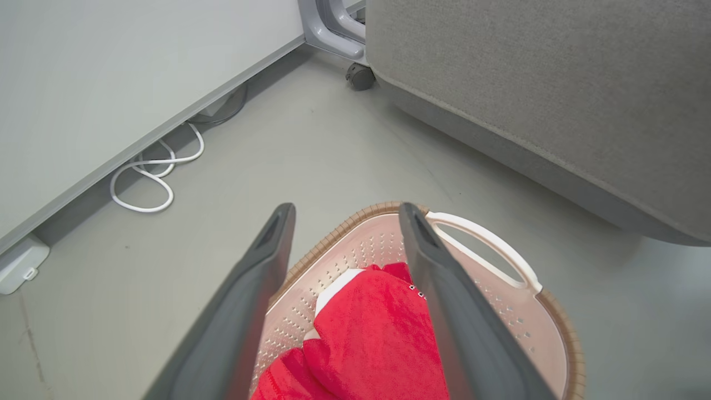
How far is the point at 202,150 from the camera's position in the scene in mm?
559

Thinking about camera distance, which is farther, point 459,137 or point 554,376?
point 459,137

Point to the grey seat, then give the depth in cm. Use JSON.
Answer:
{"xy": [527, 84], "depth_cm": 30.4}

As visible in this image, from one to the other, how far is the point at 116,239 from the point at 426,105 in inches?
23.01

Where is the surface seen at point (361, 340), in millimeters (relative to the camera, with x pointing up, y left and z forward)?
(-150, -6, 271)

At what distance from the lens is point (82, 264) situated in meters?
0.441

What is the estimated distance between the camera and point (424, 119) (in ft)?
1.589

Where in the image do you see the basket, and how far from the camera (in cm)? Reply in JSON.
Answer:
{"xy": [561, 327], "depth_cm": 21.5}

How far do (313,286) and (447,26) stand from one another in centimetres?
34.6

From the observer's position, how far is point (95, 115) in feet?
1.332

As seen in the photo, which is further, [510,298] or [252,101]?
[252,101]

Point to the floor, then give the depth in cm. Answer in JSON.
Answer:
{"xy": [310, 145], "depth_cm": 55.3}

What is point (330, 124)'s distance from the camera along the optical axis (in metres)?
0.581

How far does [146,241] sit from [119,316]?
0.397ft

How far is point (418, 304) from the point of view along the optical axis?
0.299 meters

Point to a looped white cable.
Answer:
[149, 178]

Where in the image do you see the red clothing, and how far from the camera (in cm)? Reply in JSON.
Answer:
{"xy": [377, 333], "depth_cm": 27.7}

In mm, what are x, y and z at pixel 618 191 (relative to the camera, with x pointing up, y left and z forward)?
(0, -311, 309)

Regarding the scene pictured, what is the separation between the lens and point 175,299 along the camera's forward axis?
0.402 m

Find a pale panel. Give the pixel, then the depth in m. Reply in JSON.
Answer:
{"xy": [111, 67], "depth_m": 0.390}

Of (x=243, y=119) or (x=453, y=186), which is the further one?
(x=243, y=119)

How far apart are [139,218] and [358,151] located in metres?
0.425

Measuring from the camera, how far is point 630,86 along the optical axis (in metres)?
0.241
